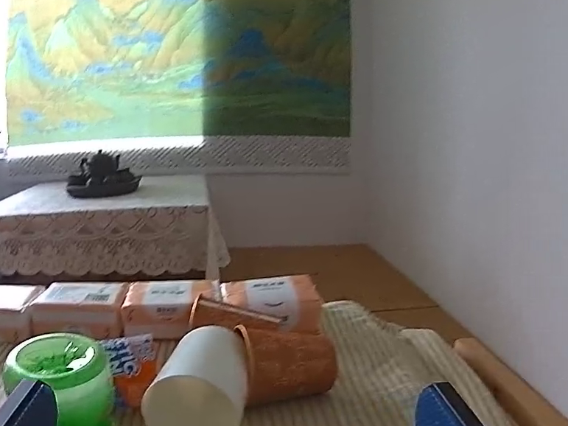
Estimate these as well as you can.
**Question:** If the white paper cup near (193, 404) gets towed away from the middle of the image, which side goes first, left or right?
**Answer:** Left

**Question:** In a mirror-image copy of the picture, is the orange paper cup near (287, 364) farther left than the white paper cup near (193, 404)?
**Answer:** Yes

